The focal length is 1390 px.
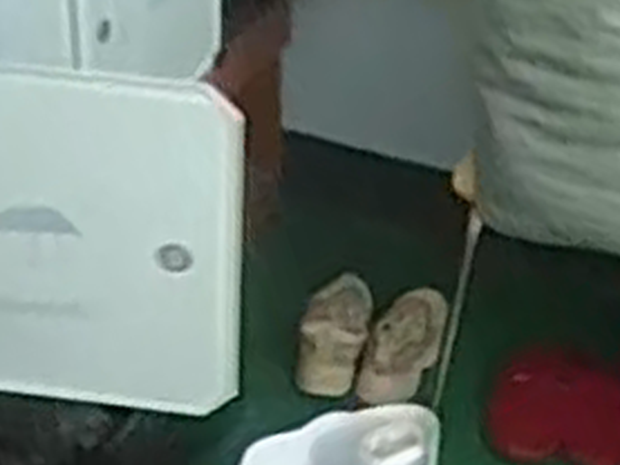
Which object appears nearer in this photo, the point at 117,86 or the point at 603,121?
the point at 117,86

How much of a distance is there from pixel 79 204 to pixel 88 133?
0.09 meters

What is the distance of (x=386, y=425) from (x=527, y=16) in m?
0.52

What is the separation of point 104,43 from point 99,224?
44.1 centimetres

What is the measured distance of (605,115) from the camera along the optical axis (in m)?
1.67

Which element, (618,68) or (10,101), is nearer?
(10,101)

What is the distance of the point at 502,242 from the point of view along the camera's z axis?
75.64 inches

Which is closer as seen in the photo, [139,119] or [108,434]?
[139,119]

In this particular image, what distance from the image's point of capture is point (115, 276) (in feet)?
4.22

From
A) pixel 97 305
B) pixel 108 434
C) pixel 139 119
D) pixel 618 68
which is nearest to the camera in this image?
pixel 139 119

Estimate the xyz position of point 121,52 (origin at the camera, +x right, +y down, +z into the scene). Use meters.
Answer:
(-0.228, -0.219, 1.683)

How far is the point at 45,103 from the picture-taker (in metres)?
1.18

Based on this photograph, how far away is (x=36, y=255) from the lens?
1.29m

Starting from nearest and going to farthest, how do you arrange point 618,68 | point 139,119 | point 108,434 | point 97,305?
point 139,119 < point 97,305 < point 618,68 < point 108,434

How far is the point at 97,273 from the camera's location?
1.29 m

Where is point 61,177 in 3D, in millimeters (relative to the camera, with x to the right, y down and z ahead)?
(-220, -49, 1230)

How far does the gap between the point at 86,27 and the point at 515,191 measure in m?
0.61

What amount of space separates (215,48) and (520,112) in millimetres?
444

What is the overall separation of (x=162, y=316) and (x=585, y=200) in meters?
0.70

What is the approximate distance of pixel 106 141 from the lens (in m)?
1.19

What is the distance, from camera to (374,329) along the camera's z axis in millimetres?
2230

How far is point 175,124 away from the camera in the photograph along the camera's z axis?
1.16 m

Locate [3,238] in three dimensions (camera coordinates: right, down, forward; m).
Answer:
(-0.282, 0.005, 1.285)
